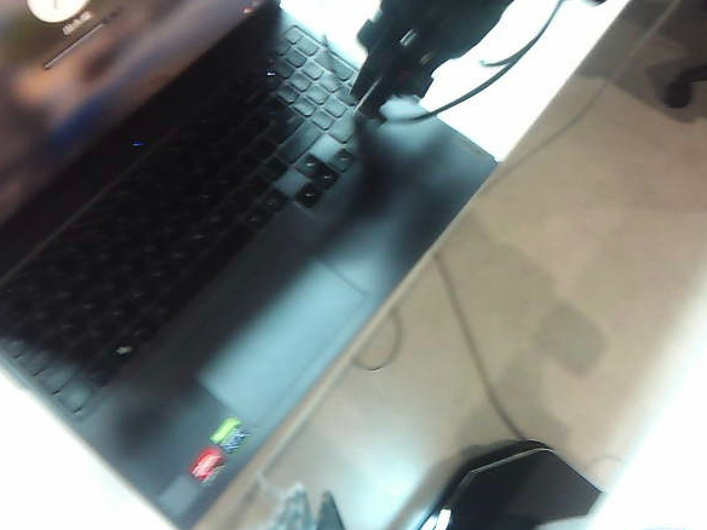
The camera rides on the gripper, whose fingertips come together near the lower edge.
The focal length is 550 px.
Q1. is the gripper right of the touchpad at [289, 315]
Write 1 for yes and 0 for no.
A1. 1

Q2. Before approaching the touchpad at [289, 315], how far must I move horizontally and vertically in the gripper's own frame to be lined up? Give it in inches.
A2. left 2 in and down 5 in

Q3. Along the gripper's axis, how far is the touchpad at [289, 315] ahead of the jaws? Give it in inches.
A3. 11 in

